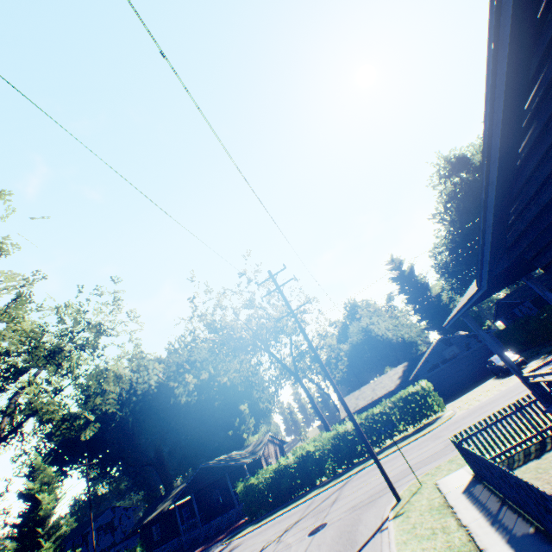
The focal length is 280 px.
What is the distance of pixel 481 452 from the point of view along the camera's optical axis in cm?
962

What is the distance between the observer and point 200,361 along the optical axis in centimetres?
6762

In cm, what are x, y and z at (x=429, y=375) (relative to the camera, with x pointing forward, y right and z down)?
(3259, 1818, 1176)

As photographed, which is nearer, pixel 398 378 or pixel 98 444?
pixel 398 378

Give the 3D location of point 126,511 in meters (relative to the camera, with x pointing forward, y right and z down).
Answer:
(56.06, -30.40, 47.92)

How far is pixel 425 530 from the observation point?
7.77 meters

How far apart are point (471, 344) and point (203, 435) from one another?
2052 inches

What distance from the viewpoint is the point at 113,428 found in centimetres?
4994

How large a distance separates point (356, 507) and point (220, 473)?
85.4 feet

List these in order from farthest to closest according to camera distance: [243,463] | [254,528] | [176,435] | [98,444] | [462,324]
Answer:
[176,435], [98,444], [462,324], [243,463], [254,528]

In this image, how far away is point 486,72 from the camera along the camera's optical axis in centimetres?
363

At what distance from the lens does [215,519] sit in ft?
103

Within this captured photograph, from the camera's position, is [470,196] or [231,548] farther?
[470,196]

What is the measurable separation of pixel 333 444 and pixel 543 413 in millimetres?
18775

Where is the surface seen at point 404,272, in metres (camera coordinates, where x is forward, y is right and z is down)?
(54.41, 25.25, -0.77)

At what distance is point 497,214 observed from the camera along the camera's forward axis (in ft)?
16.7

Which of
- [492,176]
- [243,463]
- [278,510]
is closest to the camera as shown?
[492,176]

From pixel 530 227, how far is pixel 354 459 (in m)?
25.1

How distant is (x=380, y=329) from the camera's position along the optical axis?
65438 millimetres

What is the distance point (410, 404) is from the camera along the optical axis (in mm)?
23953

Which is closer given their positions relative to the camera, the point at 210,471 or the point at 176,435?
the point at 210,471

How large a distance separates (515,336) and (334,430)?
28.7m

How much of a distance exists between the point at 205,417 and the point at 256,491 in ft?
106
